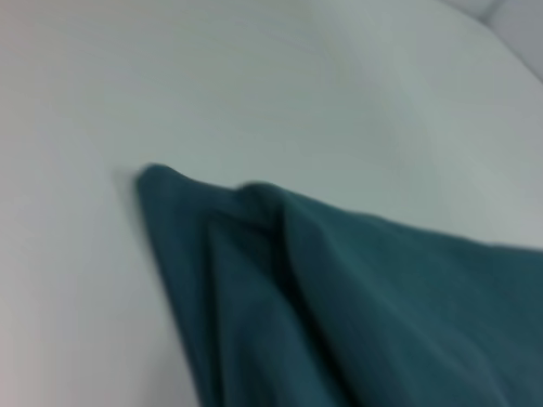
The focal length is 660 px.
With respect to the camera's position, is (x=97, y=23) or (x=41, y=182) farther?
(x=97, y=23)

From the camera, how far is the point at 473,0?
4.034ft

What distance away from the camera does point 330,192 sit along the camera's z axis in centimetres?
45.3

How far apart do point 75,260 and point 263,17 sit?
0.419 metres

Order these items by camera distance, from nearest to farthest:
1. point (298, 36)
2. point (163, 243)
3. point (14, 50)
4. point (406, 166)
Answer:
point (163, 243) < point (14, 50) < point (406, 166) < point (298, 36)

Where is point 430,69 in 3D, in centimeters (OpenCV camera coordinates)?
(19.9, -16.8, 84.2)

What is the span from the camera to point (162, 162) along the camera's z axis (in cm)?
36.7

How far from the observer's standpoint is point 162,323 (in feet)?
0.917

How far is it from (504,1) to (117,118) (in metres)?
1.083

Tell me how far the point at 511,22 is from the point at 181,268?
1.133 m

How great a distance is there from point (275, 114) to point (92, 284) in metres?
0.256

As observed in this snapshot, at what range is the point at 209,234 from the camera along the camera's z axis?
329 millimetres

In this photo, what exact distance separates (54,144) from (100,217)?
0.050m

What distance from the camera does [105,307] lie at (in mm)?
268

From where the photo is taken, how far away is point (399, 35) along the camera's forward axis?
88.2 centimetres

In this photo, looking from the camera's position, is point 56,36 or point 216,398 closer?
point 216,398

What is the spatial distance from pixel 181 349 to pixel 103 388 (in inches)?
1.69

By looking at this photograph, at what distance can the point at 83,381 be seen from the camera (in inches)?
9.35

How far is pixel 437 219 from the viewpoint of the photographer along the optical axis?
521 mm

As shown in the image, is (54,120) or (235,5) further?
(235,5)

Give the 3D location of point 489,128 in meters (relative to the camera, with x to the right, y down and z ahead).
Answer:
(0.255, -0.089, 0.794)

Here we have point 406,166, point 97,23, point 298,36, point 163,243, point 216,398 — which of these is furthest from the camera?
point 298,36

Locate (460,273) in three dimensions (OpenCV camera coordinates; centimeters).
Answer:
(13.2, 4.9, 47.4)
